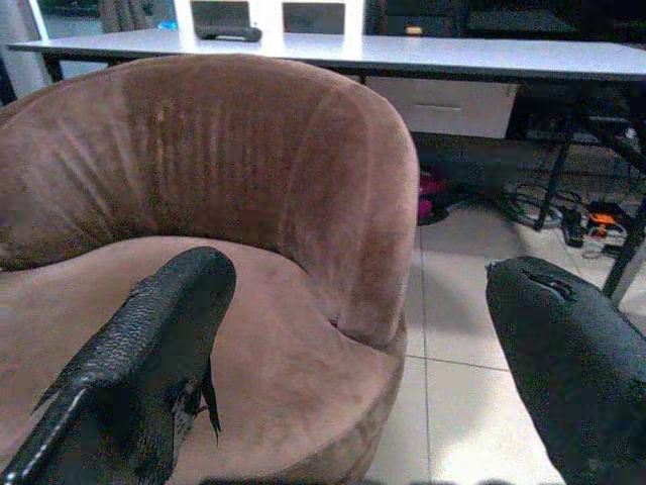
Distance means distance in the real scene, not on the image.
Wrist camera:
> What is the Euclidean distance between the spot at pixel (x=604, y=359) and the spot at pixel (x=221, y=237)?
Approximately 86.7 centimeters.
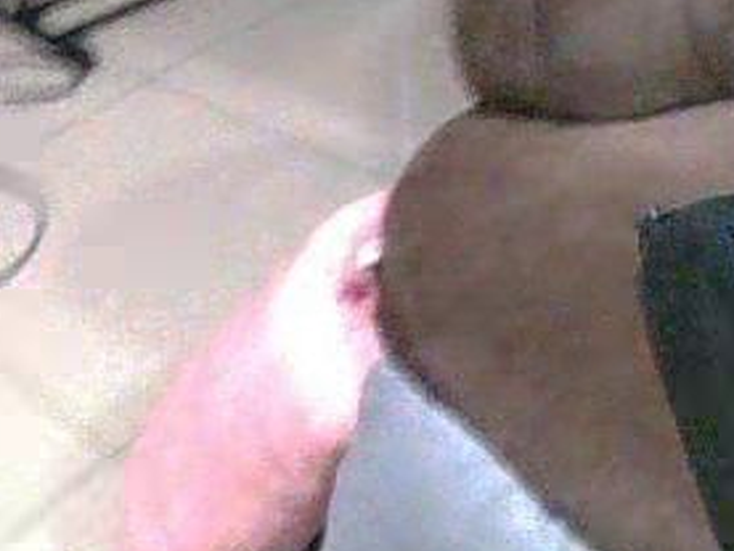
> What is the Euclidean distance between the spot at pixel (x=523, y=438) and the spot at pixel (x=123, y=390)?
Approximately 65.0 centimeters.
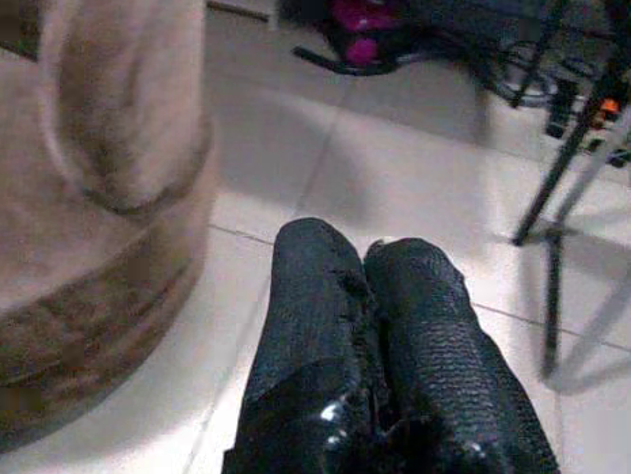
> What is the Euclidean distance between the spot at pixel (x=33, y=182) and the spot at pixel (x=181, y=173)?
Approximately 17.2 centimeters.
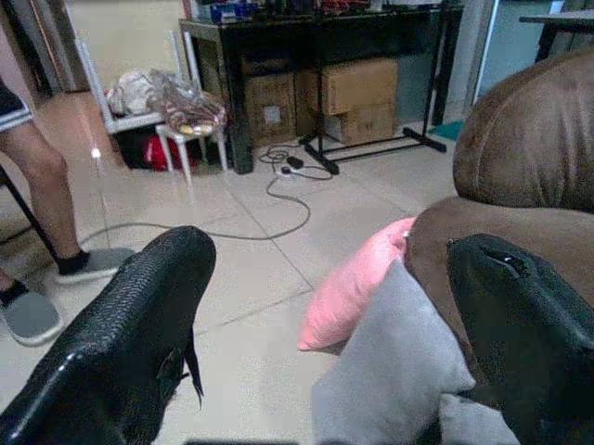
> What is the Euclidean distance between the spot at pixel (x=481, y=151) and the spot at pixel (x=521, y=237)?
Approximately 22.3 centimeters.
